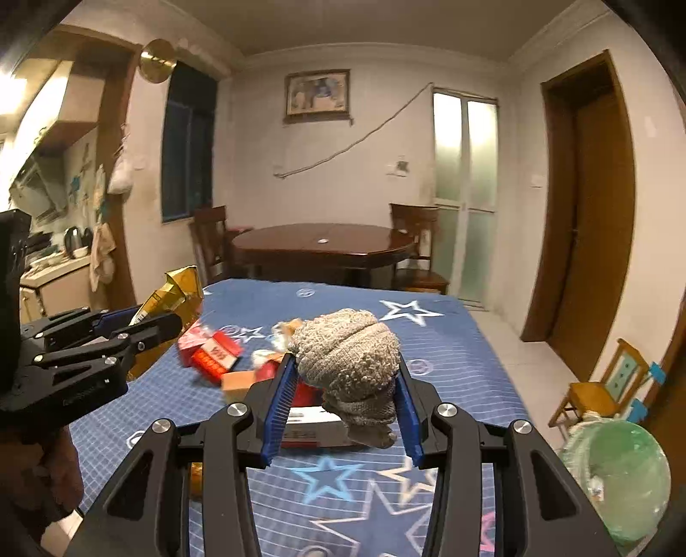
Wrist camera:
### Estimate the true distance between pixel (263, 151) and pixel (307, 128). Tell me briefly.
Close to 0.48 meters.

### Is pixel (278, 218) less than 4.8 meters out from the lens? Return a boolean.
True

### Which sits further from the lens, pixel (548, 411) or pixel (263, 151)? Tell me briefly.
pixel (263, 151)

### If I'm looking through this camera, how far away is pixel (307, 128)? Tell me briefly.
Pixel (307, 128) sits about 2.07 meters away.

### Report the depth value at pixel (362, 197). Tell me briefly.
It's about 2.24 meters away.

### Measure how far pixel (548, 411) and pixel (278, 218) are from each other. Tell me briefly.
Best guess: 2.65 meters.

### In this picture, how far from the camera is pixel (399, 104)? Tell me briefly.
Depth: 1.90 meters.

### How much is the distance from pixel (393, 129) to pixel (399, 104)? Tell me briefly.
It comes to 0.27 meters.

